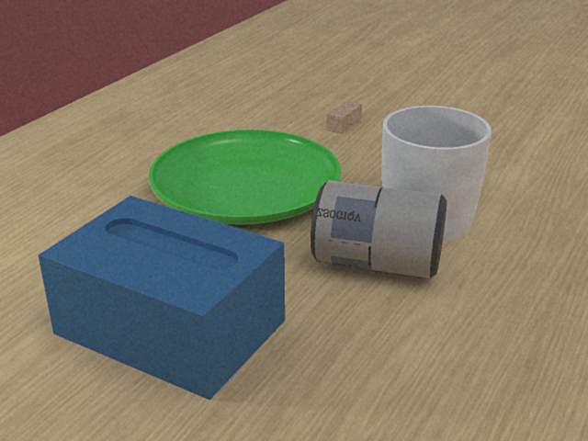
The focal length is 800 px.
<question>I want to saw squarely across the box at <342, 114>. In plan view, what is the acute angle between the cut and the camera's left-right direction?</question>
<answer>31 deg</answer>
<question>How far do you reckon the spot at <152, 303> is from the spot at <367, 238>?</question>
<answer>8 inches</answer>
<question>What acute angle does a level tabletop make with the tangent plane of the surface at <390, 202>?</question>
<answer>19 deg</answer>
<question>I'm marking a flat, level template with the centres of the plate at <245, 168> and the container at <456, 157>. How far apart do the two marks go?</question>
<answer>8 inches</answer>
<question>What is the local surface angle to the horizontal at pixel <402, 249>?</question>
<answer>83 deg</answer>
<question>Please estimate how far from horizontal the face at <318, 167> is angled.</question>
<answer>24 deg</answer>
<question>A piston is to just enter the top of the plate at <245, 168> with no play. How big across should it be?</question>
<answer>8 inches</answer>
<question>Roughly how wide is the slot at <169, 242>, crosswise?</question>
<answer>1 inch</answer>
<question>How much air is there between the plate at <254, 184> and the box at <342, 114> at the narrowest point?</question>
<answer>3 inches</answer>
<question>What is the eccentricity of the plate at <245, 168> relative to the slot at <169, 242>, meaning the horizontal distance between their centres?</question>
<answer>9 inches</answer>
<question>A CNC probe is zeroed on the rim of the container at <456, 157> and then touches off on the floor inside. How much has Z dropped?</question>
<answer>4 inches</answer>
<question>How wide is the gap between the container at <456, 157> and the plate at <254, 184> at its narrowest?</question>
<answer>2 inches</answer>
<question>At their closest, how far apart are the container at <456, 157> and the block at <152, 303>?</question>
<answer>7 inches</answer>
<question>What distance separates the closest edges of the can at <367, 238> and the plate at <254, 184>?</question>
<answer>1 inch</answer>
